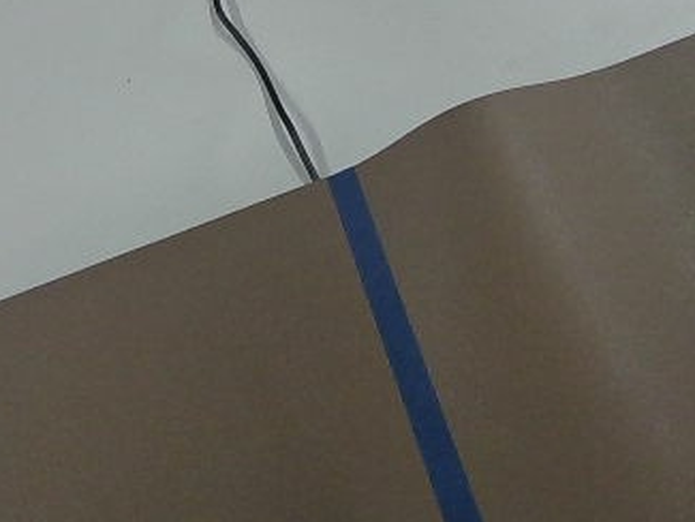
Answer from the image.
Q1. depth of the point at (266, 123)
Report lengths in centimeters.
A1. Roughly 48.6 centimeters.

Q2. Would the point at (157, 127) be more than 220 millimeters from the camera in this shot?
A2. Yes.

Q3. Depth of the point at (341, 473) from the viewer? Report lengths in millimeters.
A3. Roughly 295 millimeters.

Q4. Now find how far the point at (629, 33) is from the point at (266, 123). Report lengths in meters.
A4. Roughly 0.180 meters.

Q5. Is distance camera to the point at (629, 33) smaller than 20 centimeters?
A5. No.

